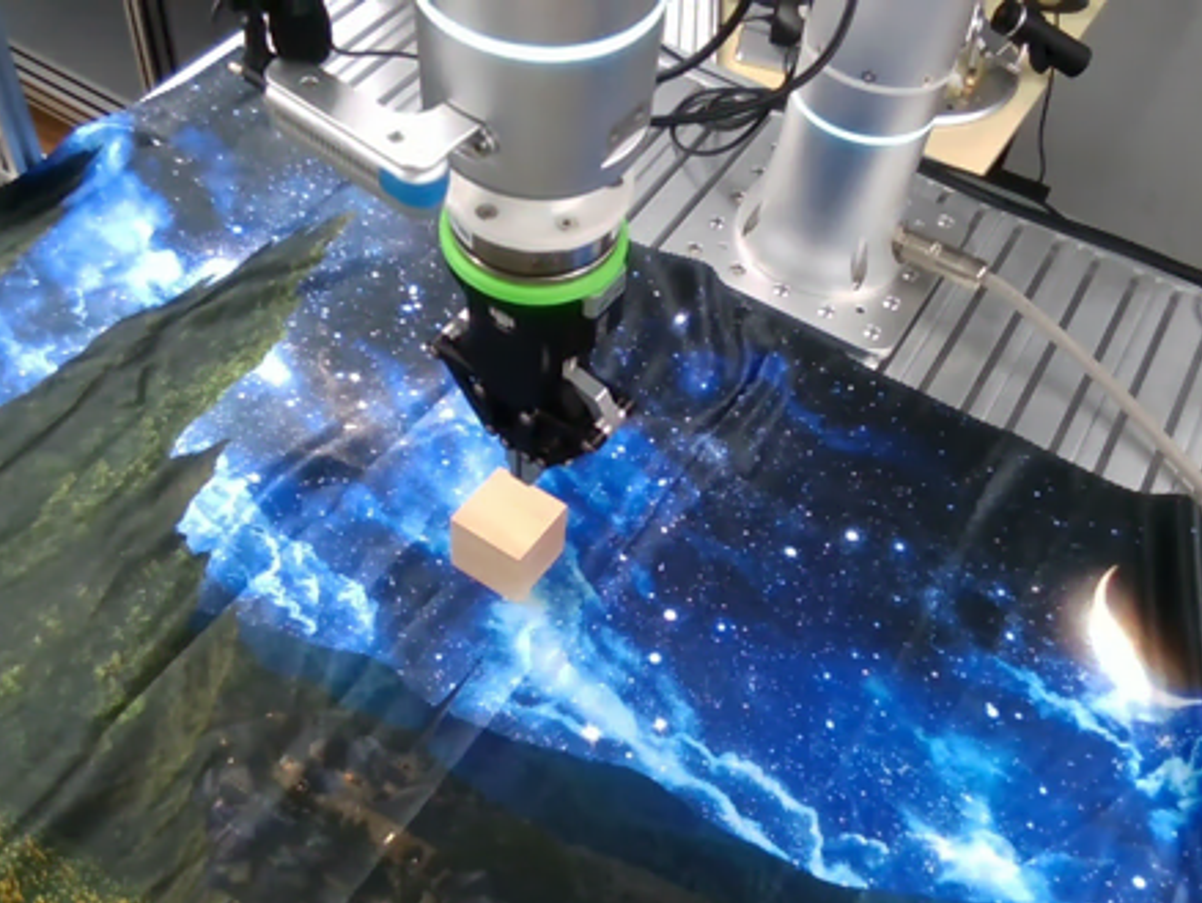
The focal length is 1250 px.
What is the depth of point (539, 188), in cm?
51.2
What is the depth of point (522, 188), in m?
0.512
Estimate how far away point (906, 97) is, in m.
0.985
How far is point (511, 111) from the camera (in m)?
0.481
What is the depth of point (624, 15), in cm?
45.7
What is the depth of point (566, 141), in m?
0.494
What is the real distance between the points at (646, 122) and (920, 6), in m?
0.494
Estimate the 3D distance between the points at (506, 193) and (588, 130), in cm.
4.6
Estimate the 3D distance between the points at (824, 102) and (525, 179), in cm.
57.1
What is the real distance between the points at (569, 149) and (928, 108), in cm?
59.9
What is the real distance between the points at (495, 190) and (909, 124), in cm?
59.3
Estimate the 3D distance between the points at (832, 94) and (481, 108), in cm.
58.4
